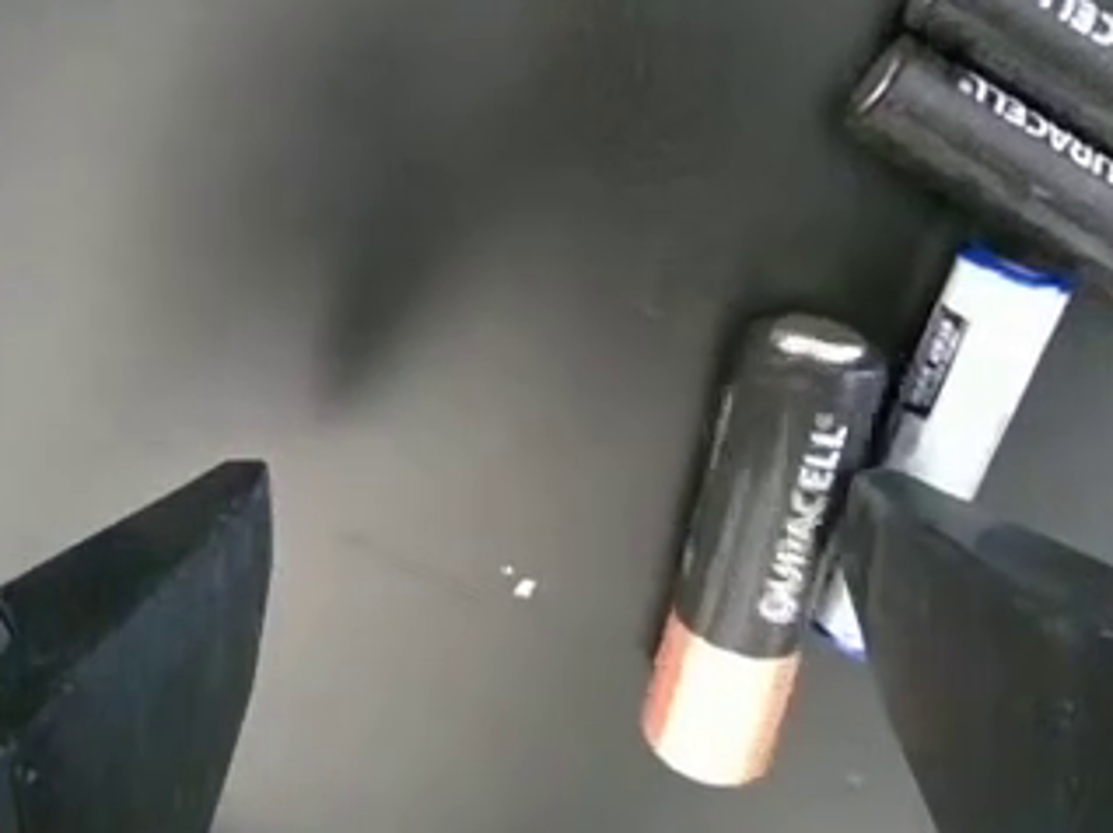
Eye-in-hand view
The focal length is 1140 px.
So that the arms' paths don't cross, which object should the right-hand arm in the image handle, the white battery at [999, 302] or the black-and-copper battery at [806, 390]?
The white battery.

A person stands across from the camera looking straight at it. To that person, is the black-and-copper battery at [806, 390] on the left or right side of the white battery at [999, 302]?
Right.

